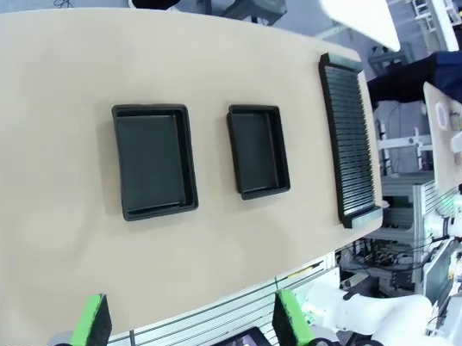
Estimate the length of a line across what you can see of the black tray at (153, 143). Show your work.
Real size ≈ 18.8 cm
Opposite edges: (148, 105), (161, 214)
Size in the image = √((161 - 148)² + (214 - 105)²) = 110 px
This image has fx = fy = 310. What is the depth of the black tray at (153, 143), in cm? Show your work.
Depth = focal length · real size / size in the image = 310 · 18.8 / 110 = 53.0 cm
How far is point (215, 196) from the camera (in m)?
0.606
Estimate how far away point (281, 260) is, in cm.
69.6
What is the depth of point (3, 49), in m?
0.405
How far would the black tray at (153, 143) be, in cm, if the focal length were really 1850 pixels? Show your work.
Depth = focal length · real size / size in the image = 1850 · 18.8 / 110 = 316.2 cm
